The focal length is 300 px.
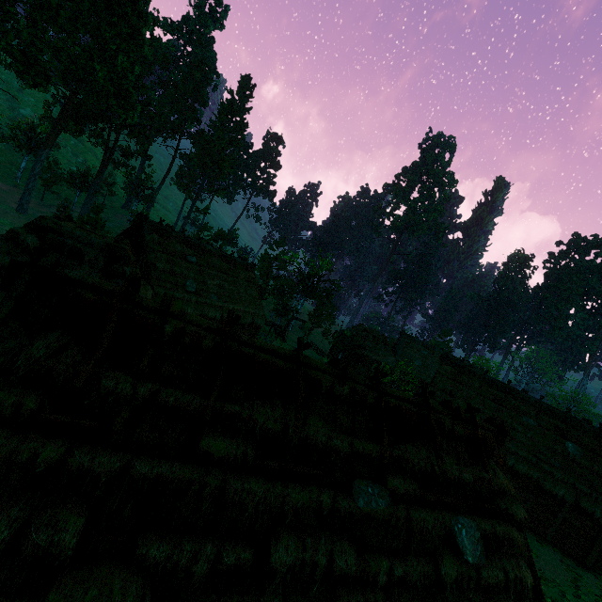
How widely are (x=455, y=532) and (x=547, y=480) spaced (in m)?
19.1

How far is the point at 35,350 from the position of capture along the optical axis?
4.36 meters

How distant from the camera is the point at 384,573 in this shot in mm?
5387

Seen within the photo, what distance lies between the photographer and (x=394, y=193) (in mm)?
73125

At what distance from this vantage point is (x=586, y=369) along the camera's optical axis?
2657 inches

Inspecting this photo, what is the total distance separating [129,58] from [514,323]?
88.1 m

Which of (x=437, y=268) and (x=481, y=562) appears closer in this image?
(x=481, y=562)

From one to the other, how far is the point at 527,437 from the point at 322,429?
23.0 m

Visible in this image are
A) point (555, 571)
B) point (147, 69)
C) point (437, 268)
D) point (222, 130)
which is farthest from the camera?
point (437, 268)

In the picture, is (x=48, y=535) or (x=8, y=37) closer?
(x=48, y=535)

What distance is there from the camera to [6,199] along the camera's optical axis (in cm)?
3572

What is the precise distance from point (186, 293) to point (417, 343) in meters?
35.9

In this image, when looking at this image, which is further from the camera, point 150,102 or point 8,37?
point 150,102

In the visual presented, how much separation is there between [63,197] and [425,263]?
73.8 metres

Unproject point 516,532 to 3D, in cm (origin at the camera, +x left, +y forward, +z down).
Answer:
(-538, 750, 577)

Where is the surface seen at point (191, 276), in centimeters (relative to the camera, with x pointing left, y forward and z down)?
(802, 2203, -182)

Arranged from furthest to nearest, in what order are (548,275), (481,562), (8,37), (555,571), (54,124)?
(548,275)
(54,124)
(8,37)
(555,571)
(481,562)

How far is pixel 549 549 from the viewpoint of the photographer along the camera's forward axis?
18.3 meters

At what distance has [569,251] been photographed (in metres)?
66.5

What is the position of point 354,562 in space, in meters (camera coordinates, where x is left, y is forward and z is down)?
(-0.91, 5.17, 4.50)

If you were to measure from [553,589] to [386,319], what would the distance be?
216 ft

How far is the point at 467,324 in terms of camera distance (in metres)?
74.6

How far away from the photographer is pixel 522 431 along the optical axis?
21.7 meters
